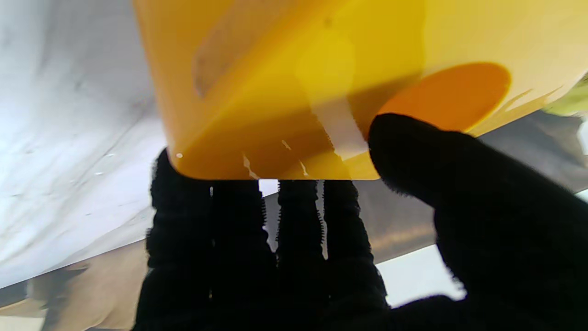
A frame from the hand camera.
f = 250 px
### please estimate depth for pixel column 57, row 141
Use centimeters.
Around 14.5 cm

### Estimate how far pixel column 57, row 141 lies from pixel column 15, row 218 in the physical scene. Use centimeters.
Around 14.1 cm

### Is pixel column 554, row 162 more in the foreground than pixel column 58, row 56?
No

### camera to pixel column 135, row 179 longer than camera to pixel column 127, row 97?
Yes

### Which lies at the greater depth: pixel column 15, row 218 or pixel column 19, row 103?
Pixel column 15, row 218

